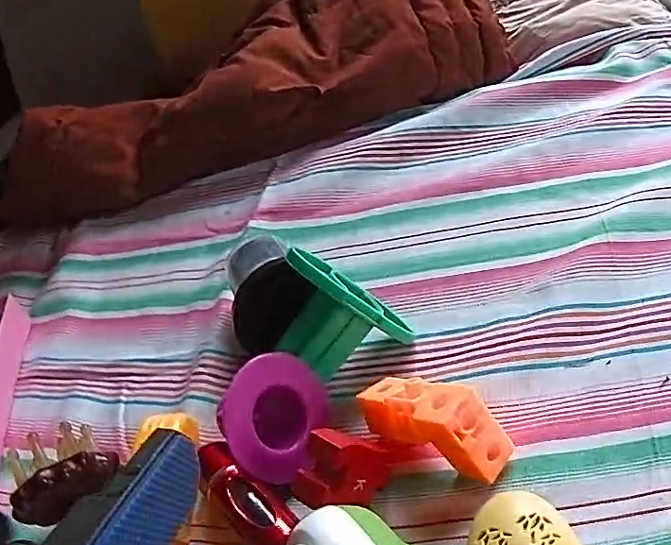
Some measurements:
Measured from the camera, the rust quilt at pixel (312, 46) is 0.470 m away.
The spot at pixel (162, 252) has a depth from the camera of 0.423 m.
Between the spot at pixel (108, 249) and the spot at pixel (33, 486), the one that comes first in depth is the spot at pixel (33, 486).
The spot at pixel (618, 19) has a depth from the camera of 0.446 m.
The distance from the spot at pixel (33, 486) to the rust quilt at pixel (312, 46) is 0.394 m.
